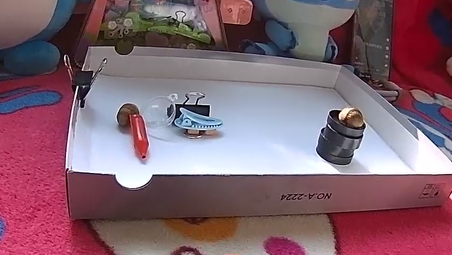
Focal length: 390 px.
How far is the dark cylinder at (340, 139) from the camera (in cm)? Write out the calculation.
True size ≈ 3.4 cm
Edges: (321, 129), (357, 148)
Apparent size = √((357 - 321)² + (148 - 129)²) = 41 px
Distance = focal length · true size / apparent size = 390 · 3.4 / 41 = 32.3 cm
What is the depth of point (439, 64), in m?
0.583
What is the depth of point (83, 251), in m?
0.203
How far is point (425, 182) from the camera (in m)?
0.279
